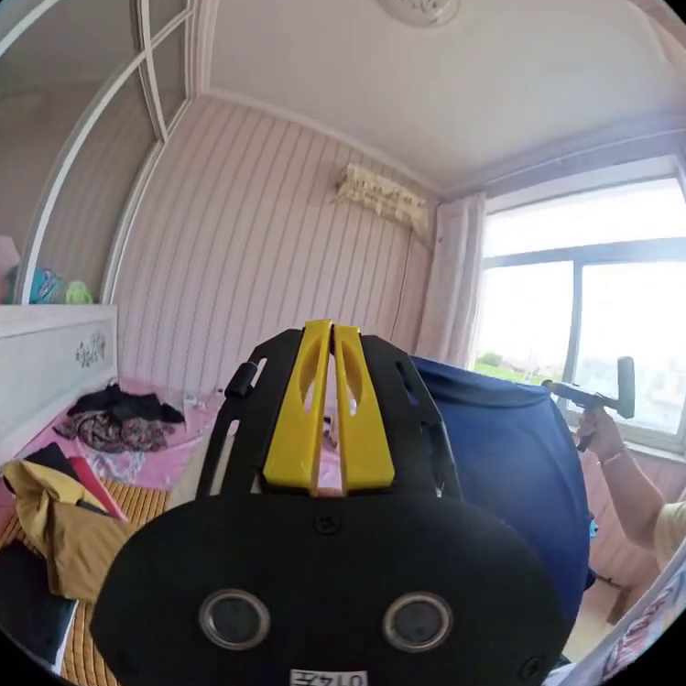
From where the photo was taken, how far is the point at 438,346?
2.740 m

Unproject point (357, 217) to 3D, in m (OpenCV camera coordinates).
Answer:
(0.162, -1.344, 2.563)

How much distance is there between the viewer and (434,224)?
9.931ft

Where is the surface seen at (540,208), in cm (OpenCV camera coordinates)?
(230.0, -148.3, 218.0)

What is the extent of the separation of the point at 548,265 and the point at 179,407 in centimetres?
365.4

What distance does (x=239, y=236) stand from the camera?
2.097 m

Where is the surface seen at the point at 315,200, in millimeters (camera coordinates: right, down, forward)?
(-276, -1432, 2336)

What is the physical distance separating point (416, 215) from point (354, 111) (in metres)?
1.401

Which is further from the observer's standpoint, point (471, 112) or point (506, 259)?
point (506, 259)

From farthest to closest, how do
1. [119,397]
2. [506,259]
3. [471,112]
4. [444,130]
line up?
1. [506,259]
2. [444,130]
3. [471,112]
4. [119,397]

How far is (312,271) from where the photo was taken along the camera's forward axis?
96.23 inches

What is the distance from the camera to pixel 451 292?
272.7 cm

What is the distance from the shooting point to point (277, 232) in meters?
2.234

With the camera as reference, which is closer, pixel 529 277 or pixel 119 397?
pixel 119 397

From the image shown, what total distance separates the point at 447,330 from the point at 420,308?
1.682 ft

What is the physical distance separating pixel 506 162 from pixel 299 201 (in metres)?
2.401

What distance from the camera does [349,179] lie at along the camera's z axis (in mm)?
2314

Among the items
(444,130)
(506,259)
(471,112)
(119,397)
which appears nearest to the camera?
(119,397)

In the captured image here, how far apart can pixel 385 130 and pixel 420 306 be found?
2.082 meters

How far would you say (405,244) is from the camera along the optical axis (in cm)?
287.0

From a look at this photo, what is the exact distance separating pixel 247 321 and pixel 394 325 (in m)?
1.613

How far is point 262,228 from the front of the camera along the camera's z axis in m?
2.170

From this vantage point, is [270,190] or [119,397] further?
[270,190]
